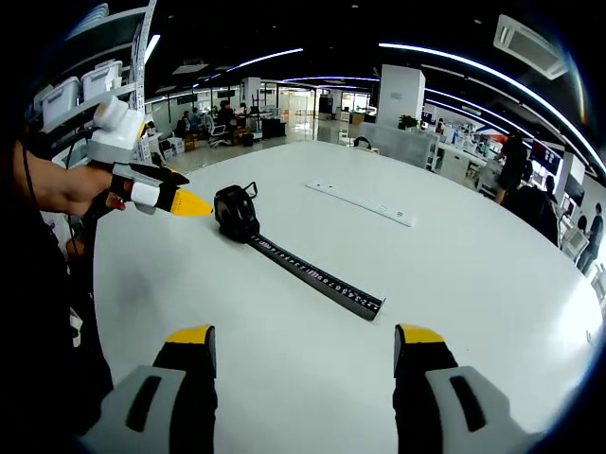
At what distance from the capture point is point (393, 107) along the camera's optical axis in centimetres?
402.2

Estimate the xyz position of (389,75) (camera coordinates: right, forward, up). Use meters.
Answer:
(2.178, 3.673, 4.140)

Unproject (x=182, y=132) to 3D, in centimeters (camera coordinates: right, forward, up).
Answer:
(-359.8, 445.2, 291.3)

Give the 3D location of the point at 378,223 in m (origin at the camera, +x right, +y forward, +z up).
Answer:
(0.150, 0.400, 0.020)

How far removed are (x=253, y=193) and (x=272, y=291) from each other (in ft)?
1.02

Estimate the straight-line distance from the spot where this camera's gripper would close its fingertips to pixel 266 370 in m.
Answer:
0.10

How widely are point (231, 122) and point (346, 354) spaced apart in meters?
5.09

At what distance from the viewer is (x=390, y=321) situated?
22.1 cm

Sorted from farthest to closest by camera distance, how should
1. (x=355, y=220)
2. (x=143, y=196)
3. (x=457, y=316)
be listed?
(x=355, y=220), (x=457, y=316), (x=143, y=196)

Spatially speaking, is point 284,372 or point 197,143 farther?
point 197,143

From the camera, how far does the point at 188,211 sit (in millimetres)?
202

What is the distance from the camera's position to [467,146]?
327.1 centimetres

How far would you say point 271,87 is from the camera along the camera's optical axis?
484.6 centimetres

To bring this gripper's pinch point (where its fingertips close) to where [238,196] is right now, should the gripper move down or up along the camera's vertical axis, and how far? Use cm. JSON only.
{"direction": "up", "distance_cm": 12.2}

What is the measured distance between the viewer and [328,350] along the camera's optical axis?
0.19m

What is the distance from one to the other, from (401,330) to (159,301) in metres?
0.30

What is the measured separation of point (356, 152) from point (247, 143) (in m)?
3.73

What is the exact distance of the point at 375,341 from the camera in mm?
198

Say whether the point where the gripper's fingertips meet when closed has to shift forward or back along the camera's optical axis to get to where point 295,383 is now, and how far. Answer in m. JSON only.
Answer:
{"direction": "forward", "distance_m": 0.034}

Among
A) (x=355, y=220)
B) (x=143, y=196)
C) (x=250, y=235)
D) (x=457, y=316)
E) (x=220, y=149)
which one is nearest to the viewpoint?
(x=143, y=196)

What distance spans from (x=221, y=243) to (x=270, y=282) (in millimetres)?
127

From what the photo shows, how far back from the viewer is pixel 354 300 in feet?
0.78

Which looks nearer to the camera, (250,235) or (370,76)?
(250,235)

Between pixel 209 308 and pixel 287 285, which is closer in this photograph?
pixel 209 308

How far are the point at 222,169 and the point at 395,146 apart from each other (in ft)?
2.85

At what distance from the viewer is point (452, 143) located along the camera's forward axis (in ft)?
11.77

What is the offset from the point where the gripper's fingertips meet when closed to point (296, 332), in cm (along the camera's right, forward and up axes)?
(-1.5, 8.4, -5.2)
